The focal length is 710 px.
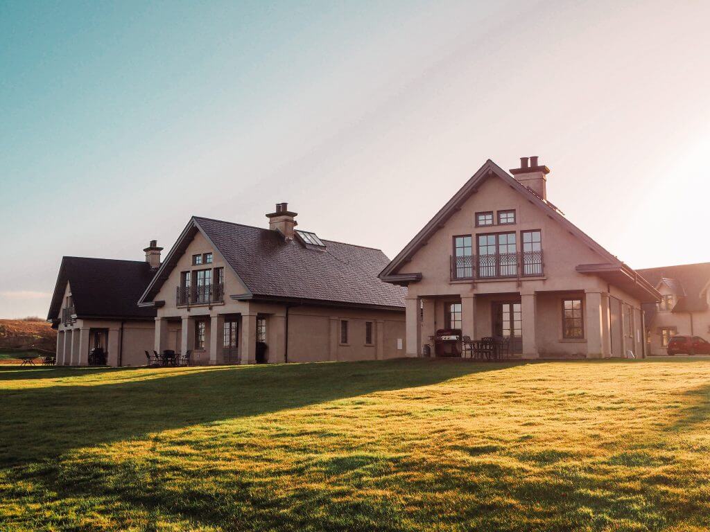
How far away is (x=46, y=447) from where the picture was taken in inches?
465

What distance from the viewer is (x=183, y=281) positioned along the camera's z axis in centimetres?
3800

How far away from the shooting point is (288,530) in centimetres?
774

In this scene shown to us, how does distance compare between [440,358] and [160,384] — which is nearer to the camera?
[160,384]

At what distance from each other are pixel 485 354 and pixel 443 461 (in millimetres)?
19035

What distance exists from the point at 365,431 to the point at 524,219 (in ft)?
61.1

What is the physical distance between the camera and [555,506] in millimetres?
7523

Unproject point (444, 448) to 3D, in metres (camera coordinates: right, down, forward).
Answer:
(1.26, 2.57, 10.05)

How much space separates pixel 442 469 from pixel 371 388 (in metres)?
9.46

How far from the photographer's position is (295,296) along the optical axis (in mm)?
35188

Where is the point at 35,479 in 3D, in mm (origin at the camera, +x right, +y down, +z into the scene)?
(-4590, 3075, 10250)

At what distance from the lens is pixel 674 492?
299 inches

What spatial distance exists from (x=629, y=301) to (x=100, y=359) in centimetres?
3103

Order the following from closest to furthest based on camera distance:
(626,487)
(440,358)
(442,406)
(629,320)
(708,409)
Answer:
(626,487)
(708,409)
(442,406)
(440,358)
(629,320)

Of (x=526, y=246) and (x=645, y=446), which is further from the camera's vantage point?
(x=526, y=246)

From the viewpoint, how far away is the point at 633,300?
3800 centimetres

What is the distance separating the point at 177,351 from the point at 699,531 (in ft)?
127

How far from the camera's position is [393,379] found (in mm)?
20172

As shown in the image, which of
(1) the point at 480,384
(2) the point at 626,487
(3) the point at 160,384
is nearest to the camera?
(2) the point at 626,487

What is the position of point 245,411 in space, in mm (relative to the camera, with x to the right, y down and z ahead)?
(-2300, 3040, 14922)

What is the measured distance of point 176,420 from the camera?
550 inches

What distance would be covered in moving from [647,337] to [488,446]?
2008 inches

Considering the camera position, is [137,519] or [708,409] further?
[708,409]
